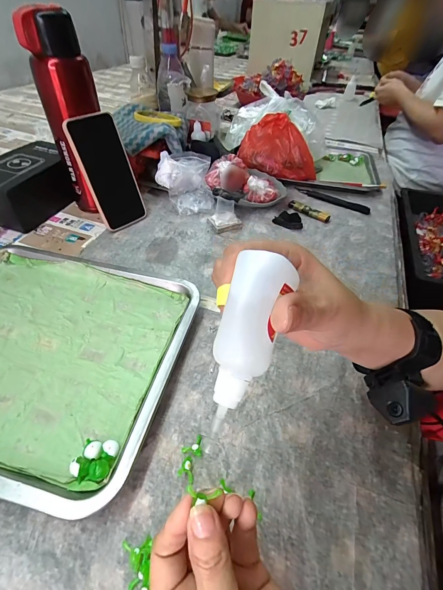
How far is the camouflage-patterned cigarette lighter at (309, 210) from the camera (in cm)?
54.7
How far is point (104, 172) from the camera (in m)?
0.458
